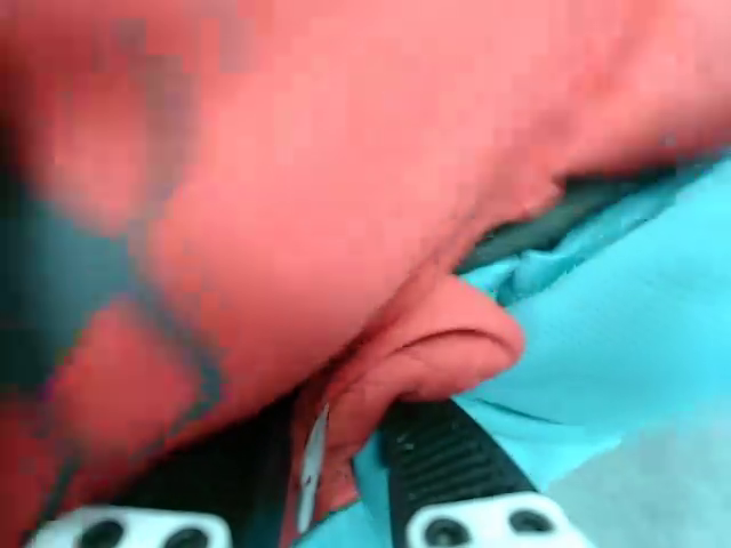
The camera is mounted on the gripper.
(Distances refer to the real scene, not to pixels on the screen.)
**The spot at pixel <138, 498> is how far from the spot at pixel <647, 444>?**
5.6 inches

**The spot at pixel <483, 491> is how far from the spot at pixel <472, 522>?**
0.4 inches

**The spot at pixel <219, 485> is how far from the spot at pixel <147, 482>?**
0.5 inches

